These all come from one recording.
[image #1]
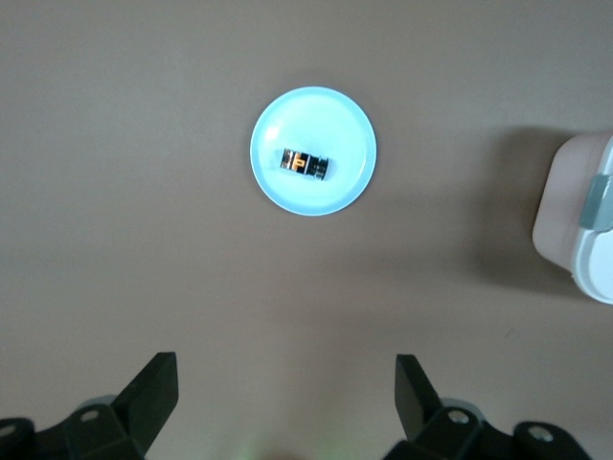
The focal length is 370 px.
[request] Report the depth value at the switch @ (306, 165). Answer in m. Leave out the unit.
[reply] 0.528
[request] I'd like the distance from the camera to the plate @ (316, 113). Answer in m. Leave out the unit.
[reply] 0.544
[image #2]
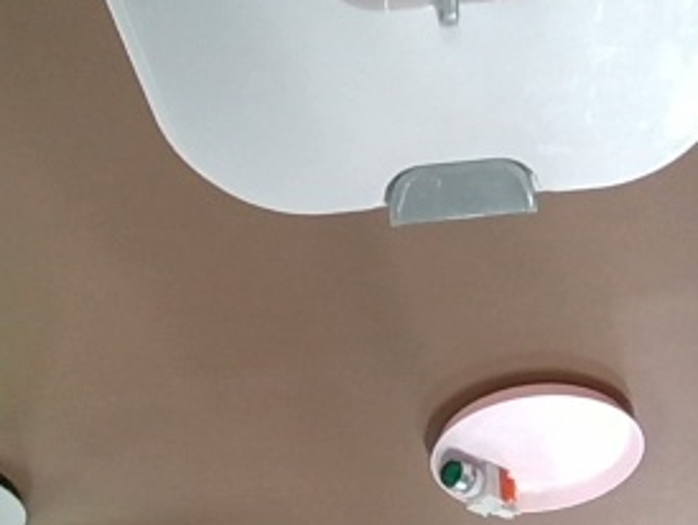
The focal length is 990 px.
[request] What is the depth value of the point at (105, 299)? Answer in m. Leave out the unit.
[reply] 0.711
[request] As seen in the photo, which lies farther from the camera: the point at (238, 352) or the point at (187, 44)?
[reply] point at (238, 352)
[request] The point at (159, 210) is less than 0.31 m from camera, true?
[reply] no
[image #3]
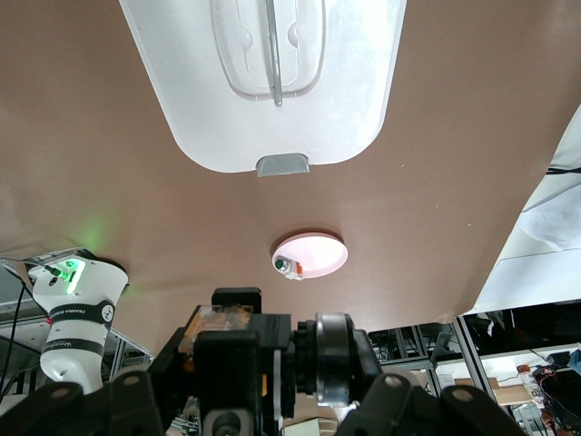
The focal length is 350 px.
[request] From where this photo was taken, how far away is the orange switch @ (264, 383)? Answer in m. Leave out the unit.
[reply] 0.121
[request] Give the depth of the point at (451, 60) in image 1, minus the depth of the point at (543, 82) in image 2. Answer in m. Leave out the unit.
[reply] 0.153
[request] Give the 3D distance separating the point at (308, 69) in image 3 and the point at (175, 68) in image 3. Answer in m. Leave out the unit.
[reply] 0.124
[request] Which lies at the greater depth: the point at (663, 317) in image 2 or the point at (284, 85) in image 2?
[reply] point at (663, 317) in image 2
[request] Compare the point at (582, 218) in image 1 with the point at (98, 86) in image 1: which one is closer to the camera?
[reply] point at (582, 218) in image 1
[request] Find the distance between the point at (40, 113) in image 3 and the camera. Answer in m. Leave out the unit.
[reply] 0.513
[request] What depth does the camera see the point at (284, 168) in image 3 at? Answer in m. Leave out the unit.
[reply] 0.424
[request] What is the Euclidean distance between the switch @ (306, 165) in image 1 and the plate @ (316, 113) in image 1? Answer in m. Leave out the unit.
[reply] 0.082
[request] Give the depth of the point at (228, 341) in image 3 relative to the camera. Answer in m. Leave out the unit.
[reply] 0.116
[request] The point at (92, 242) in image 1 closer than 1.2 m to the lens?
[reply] yes
